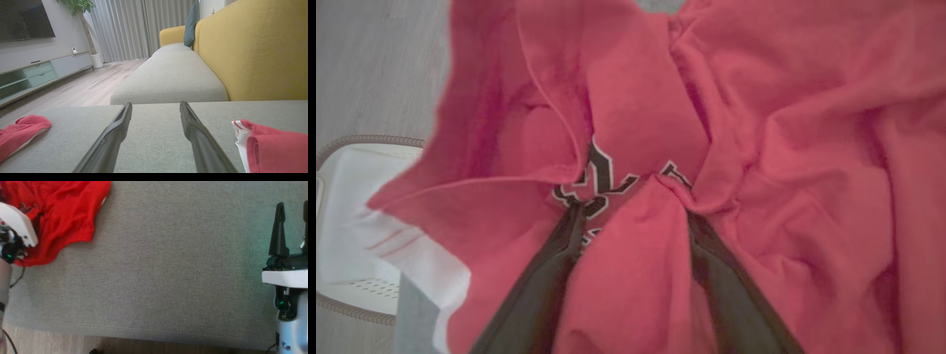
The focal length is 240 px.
Query: The spot at pixel (366, 173) vs the spot at pixel (418, 38): is the first one farther from the camera? Return a boolean.
Result: False
Query: Please report the distance between the lens and the spot at pixel (405, 13). I need it in centimetres.
Result: Roughly 52.2 centimetres.
Query: Estimate how far from the lens the spot at pixel (415, 79) is. I need it in centimetres.
Result: Roughly 51.0 centimetres.
Query: Report the point-to-point distance between the spot at pixel (418, 38) and the spot at pixel (366, 173). I need it in centimetres.
Result: Roughly 35.3 centimetres.
Query: Range to the spot at pixel (372, 40) (centimetres)?
Result: Roughly 51.1 centimetres.
